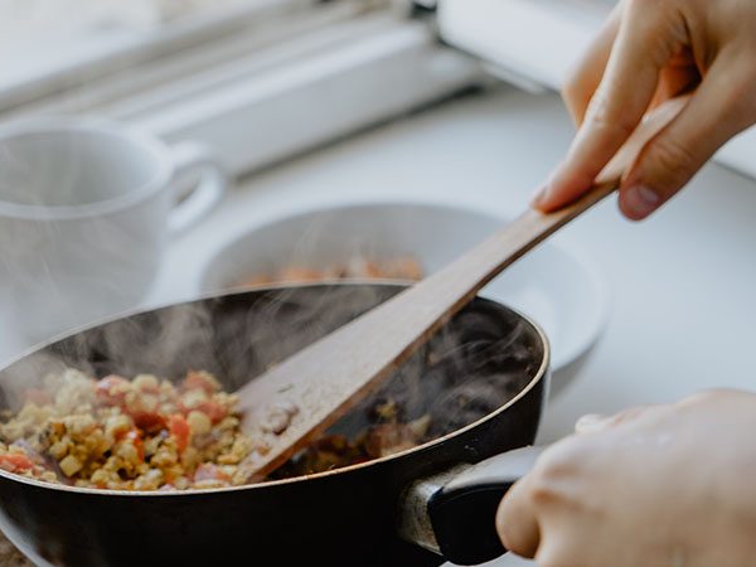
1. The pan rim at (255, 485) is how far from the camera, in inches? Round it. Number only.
27
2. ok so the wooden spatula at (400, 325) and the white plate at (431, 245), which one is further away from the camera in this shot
white plate
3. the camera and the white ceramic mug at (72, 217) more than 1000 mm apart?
no
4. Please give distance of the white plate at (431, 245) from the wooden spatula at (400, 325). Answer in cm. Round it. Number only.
20
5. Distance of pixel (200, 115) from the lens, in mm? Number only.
1042
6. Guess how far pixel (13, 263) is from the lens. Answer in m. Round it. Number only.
0.87
